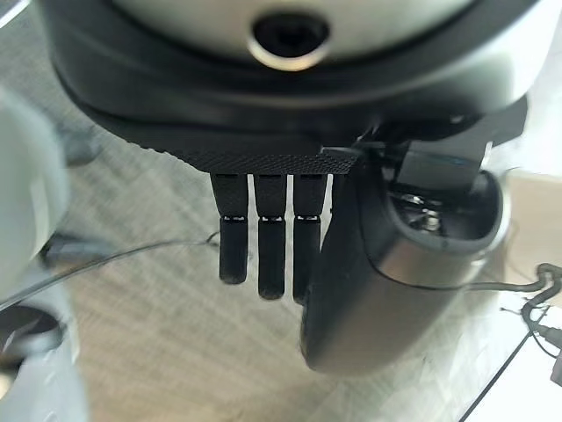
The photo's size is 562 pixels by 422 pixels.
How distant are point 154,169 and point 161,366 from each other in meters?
0.555

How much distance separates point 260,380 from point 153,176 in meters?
0.763

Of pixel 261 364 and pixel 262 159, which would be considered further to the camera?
pixel 261 364

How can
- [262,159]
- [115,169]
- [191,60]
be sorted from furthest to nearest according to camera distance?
[115,169] > [262,159] > [191,60]

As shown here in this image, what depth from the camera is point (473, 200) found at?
6.0 cm

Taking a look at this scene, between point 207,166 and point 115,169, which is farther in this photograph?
point 115,169

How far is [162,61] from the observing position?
1.67 inches

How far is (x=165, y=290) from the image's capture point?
70.4cm

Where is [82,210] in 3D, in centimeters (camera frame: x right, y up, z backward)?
(-45.5, 2.3, -57.5)

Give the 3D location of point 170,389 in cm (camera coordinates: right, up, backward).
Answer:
(-36.6, -49.8, -79.2)

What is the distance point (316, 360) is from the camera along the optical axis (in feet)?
0.278

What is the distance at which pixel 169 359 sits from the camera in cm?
76.5

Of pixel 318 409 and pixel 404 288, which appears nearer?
pixel 404 288

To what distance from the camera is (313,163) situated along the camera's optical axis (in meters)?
0.085

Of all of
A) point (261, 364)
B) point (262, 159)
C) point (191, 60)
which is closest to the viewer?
point (191, 60)

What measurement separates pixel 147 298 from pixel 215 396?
0.430 metres

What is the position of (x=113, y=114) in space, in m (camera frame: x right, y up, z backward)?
(-0.034, 0.020, -0.050)

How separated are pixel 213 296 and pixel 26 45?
667mm

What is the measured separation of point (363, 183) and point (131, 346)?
85.3 centimetres

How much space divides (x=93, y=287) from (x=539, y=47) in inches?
31.24

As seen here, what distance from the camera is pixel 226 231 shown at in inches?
5.89

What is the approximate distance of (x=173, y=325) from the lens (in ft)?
2.438

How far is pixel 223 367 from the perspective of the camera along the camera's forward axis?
858 mm
